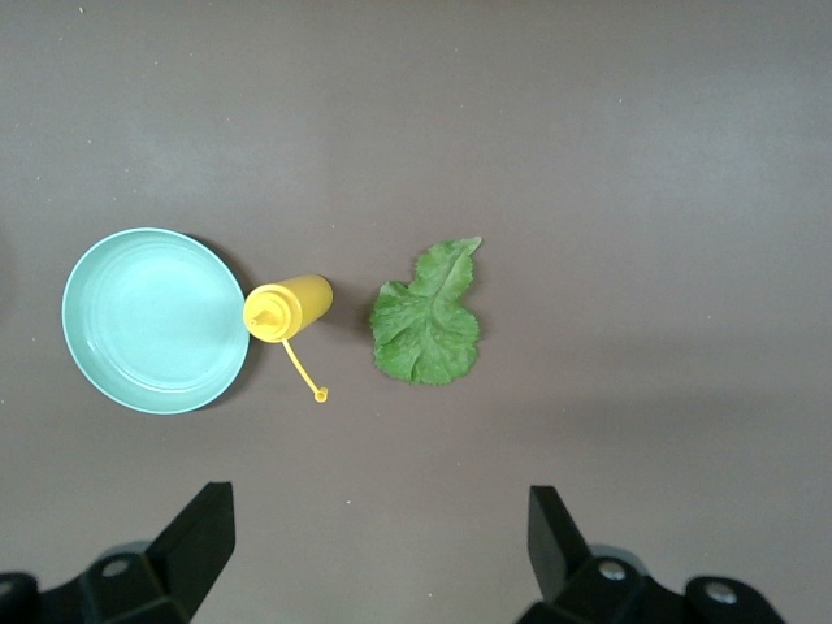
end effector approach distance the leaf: 0.37 m
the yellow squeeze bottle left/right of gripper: left
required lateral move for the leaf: right
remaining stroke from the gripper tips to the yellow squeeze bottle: 0.23 m
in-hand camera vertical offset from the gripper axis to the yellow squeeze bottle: up 0.04 m
